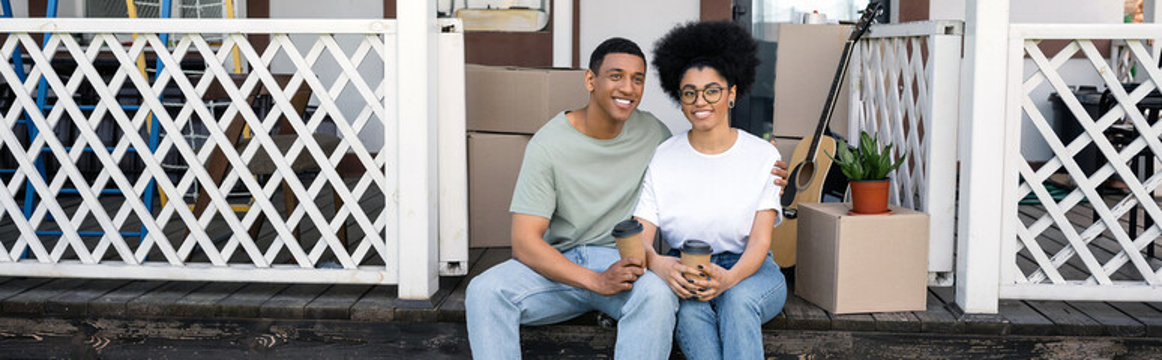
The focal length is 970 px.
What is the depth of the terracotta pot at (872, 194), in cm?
259.4
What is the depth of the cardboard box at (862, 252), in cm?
261.3
